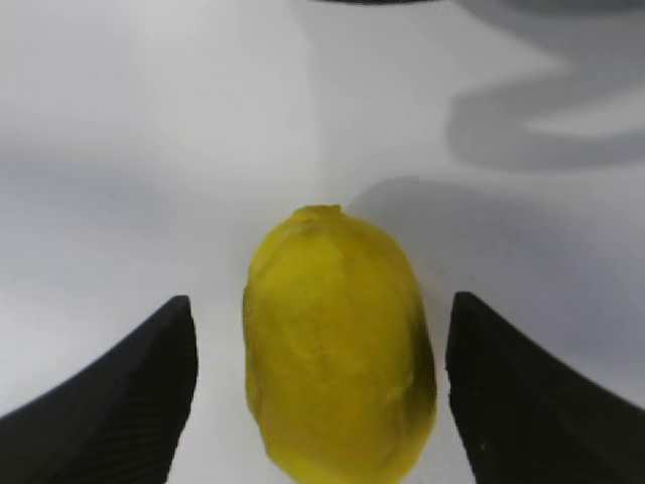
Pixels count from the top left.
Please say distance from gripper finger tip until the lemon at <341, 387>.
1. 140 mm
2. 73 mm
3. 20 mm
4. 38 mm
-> 3.
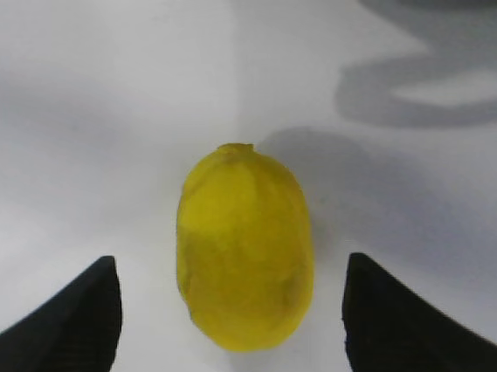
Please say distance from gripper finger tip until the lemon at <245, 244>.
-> 13 mm
